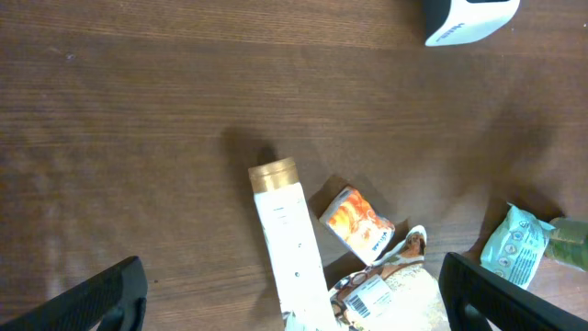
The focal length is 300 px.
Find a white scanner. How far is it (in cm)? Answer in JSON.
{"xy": [464, 21], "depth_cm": 31.7}
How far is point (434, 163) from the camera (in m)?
0.38
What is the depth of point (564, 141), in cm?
42.7
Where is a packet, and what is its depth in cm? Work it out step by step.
Pixel: (362, 229)
Endpoints: (333, 200), (383, 249)
Span in the image = sqrt((383 - 333)^2 + (249 - 200)^2) = 70 px
Actual span ≈ 7.9 cm
Distance = focal length * actual span / span in the image = 300 * 7.9 / 70 = 33.9 cm
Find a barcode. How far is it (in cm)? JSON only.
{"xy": [356, 302], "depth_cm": 32.1}
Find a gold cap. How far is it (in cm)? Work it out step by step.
Pixel: (274, 175)
Endpoints: (251, 182), (296, 169)
Span in the image = sqrt((296 - 251)^2 + (182 - 169)^2) = 47 px
Actual span ≈ 4.4 cm
Distance = focal length * actual span / span in the image = 300 * 4.4 / 47 = 28.1 cm
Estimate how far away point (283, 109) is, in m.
0.33
